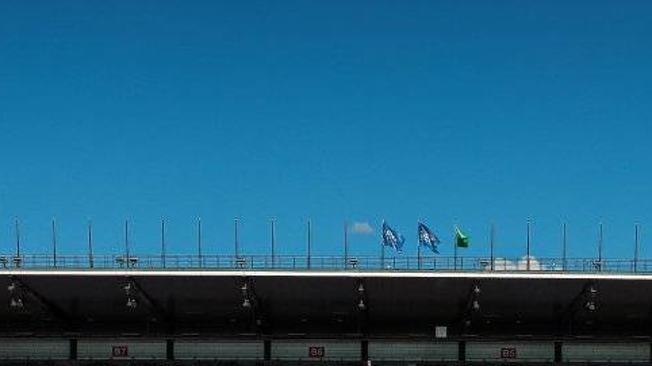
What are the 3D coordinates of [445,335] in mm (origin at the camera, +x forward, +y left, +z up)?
(61572, -6563, -8388)

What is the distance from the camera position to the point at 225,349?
62.0 metres

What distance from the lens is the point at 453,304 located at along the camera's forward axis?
195 feet

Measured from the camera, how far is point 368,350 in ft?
203

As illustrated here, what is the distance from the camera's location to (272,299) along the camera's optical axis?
5960 cm

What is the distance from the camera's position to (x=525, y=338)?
61310mm

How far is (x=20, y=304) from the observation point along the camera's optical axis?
59.8 m

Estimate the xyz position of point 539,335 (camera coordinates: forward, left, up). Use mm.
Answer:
(61328, -11693, -8392)

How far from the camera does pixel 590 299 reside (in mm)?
57890

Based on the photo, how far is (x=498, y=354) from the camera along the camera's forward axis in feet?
201

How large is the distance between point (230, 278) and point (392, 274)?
8.08m

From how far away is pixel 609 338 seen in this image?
60.9 metres

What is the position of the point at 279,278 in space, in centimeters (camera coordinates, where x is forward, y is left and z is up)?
(5668, 230, -481)
